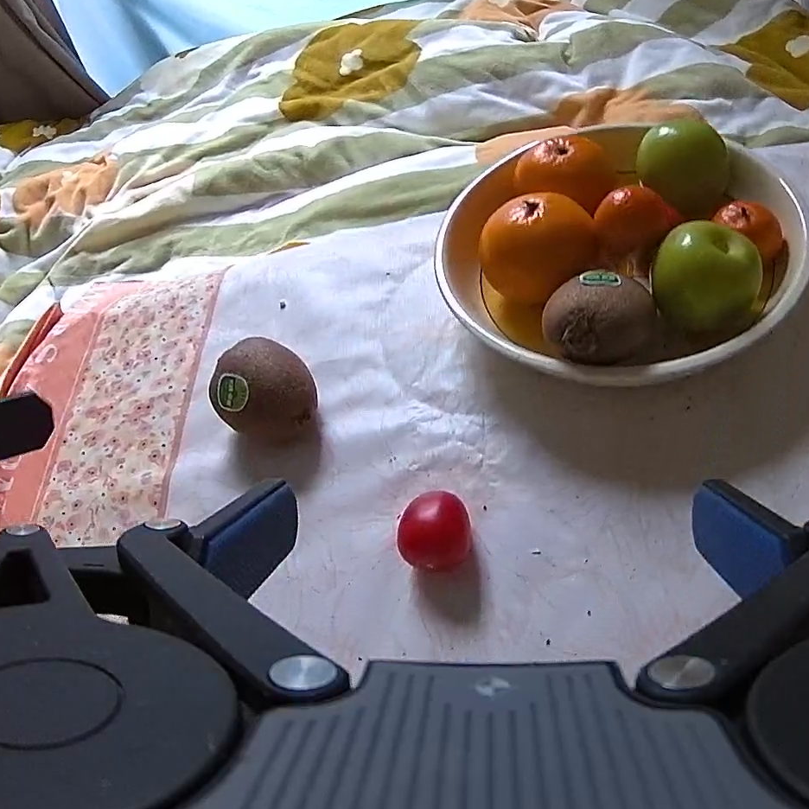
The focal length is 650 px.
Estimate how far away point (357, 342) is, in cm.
35.8
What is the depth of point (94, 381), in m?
0.387
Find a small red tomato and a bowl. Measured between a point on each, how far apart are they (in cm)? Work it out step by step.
Small red tomato: pixel (435, 525), depth ≈ 25.0 cm
Bowl: pixel (675, 358), depth ≈ 28.6 cm
Difference across the image ≈ 12.5 cm
Depth difference = 28.6 - 25.0 = 3.6 cm
Distance = sqrt(difference across the image^2 + depth difference^2) = sqrt(12.5^2 + 3.6^2) = 13.0 cm
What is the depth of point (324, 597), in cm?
25.9
